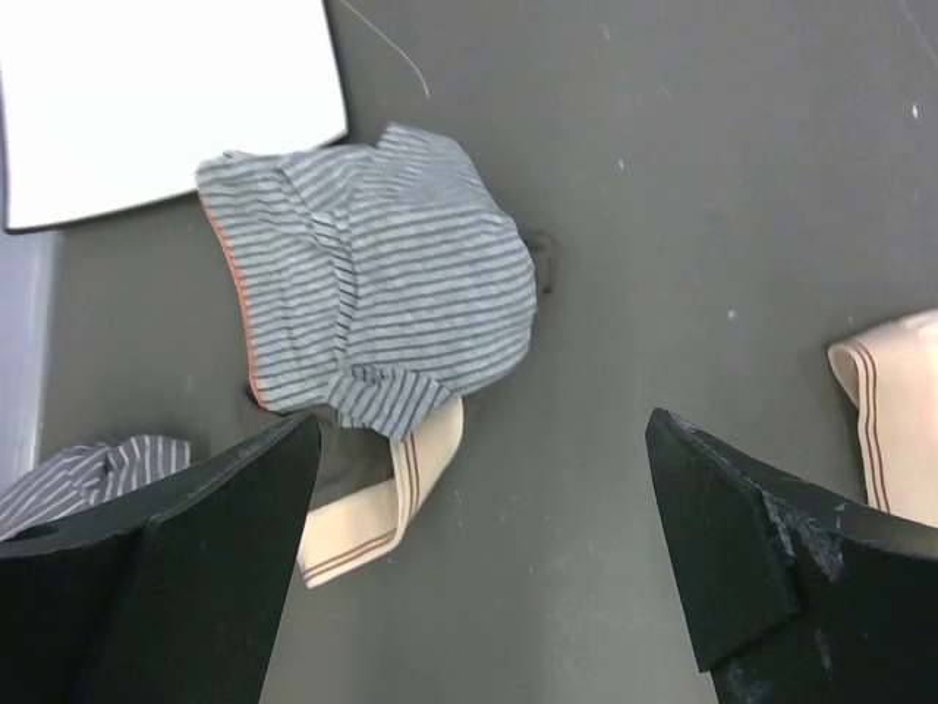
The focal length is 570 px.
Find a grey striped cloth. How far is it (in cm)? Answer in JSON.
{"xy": [374, 280], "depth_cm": 28.9}
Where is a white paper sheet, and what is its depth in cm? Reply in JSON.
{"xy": [163, 103], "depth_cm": 35.2}
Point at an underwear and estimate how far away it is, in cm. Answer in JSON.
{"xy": [887, 426], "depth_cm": 28.7}
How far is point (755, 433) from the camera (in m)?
0.30
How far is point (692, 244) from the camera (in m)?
0.32
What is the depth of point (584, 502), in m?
0.31
